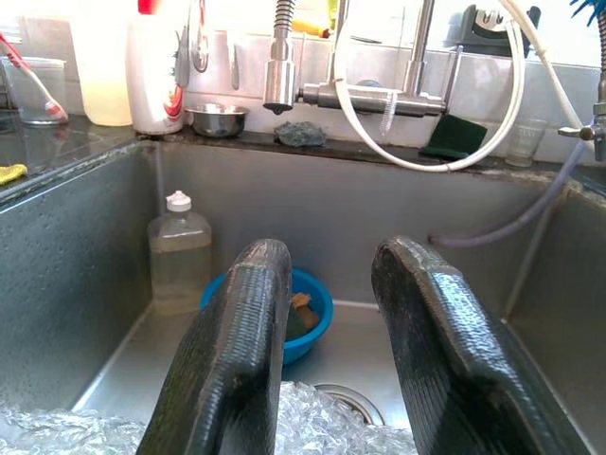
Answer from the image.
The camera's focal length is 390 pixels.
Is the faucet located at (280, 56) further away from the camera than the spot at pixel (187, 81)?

No

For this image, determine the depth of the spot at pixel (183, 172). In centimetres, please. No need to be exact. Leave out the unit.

51

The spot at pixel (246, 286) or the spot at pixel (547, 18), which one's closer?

spot at pixel (246, 286)

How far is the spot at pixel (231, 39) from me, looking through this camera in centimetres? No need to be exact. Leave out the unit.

49

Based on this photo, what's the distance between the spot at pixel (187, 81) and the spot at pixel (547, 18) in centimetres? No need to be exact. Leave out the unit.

48

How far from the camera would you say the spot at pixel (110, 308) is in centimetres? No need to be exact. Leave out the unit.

42

